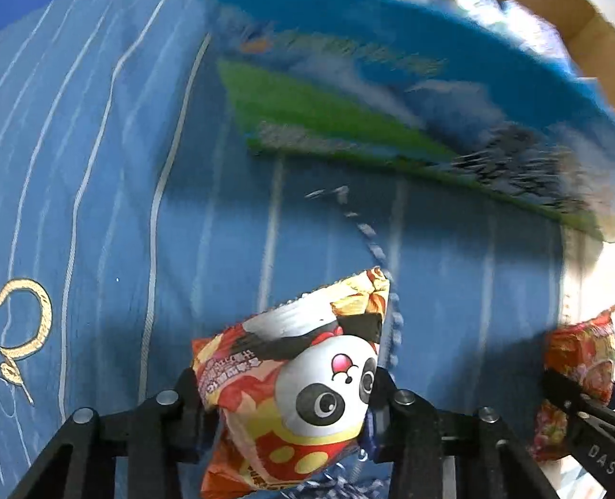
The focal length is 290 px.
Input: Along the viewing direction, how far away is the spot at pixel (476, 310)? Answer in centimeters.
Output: It's about 14 centimeters away.
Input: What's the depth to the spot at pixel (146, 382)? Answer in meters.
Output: Estimated at 0.14 meters.
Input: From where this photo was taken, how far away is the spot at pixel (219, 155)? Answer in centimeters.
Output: Somewhere near 16 centimeters.
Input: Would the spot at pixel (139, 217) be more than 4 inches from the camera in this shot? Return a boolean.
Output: True
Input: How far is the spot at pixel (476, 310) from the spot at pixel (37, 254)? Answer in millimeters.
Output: About 293 millimeters.
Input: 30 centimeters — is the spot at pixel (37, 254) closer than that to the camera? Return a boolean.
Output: True
